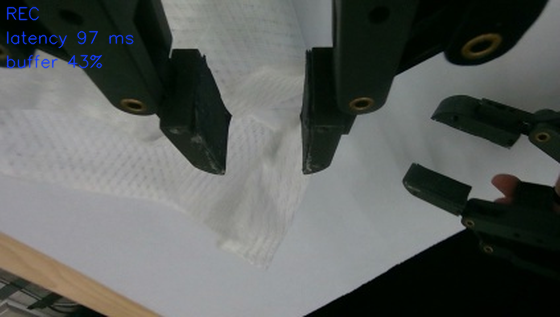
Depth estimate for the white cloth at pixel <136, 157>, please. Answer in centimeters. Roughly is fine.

Roughly 21 centimeters.

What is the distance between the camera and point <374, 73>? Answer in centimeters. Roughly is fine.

6 centimeters or so.

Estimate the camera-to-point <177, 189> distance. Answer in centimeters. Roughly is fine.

It's 23 centimeters away.

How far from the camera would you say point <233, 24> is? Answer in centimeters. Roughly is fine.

18 centimeters or so.

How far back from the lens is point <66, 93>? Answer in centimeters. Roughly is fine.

That's 18 centimeters.

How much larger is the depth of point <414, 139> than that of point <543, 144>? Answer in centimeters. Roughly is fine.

Approximately 12 centimeters.

